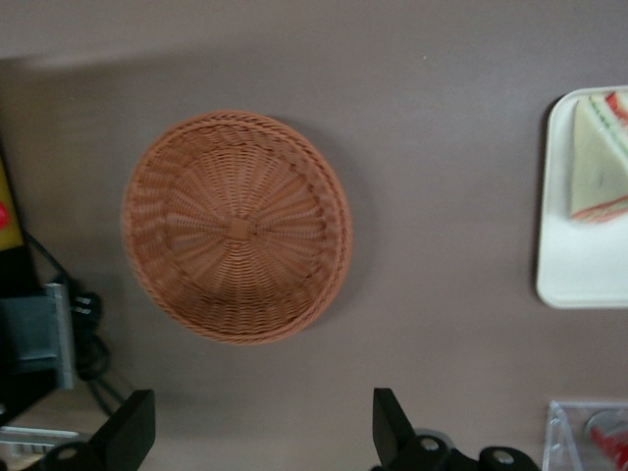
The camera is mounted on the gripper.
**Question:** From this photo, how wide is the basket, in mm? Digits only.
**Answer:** 286

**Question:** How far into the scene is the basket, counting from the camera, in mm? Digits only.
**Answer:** 504

